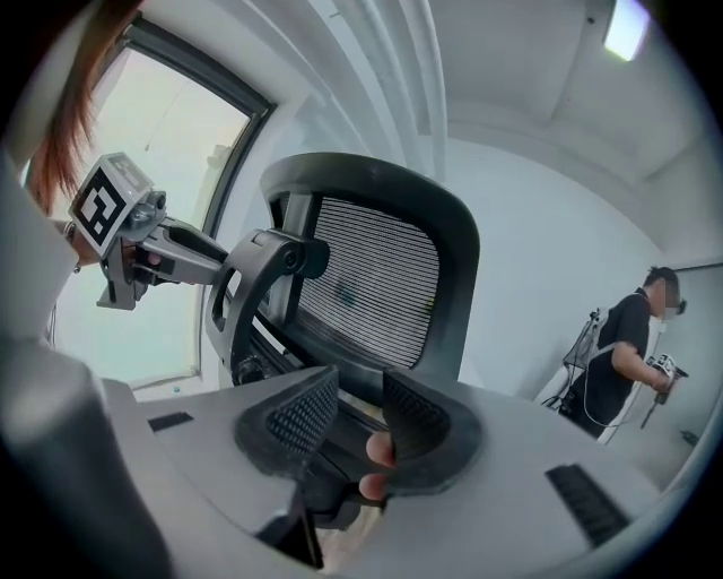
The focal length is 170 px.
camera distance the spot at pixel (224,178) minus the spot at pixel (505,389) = -26 centimetres
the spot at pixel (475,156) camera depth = 107 centimetres
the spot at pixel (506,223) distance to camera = 98 centimetres
